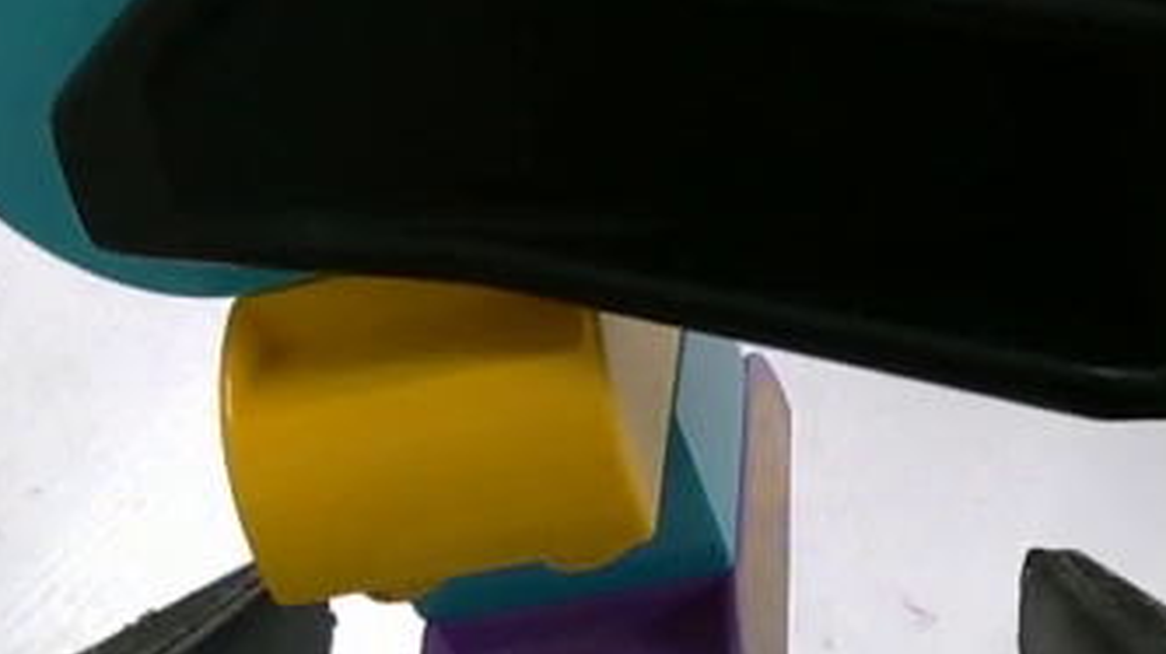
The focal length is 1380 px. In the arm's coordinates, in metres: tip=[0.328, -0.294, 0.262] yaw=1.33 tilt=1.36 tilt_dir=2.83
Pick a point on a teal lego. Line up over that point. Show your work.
Teal lego: pixel (695, 547)
Where the gripper would land: (663, 577)
Offset right in the picture ≈ -0.005 m (measured parallel to the ground, though from here the point appears right of the landing spot)
Offset up in the picture ≈ -0.007 m (measured parallel to the ground, though from here the point appears above the landing spot)
Picture right, in the arm's axes = (cos(yaw), sin(yaw)) = (cos(1.33), sin(1.33)) = (0.238, 0.971)
Picture up, in the arm's axes = (-sin(yaw), cos(yaw)) = (-0.971, 0.238)
Move = offset right * picture right + offset up * picture up = -0.005 * (0.238, 0.971) + (-0.007) * (-0.971, 0.238) = (0.006, -0.007) m
Goal = tip + move = (0.328, -0.294) + (0.006, -0.007) = (0.334, -0.301) m
Distance to move = sqrt(0.006^2 + (-0.007)^2) = 0.009 m
Already lined up (within 0.02 m)? 0.009 < 0.02, so yes
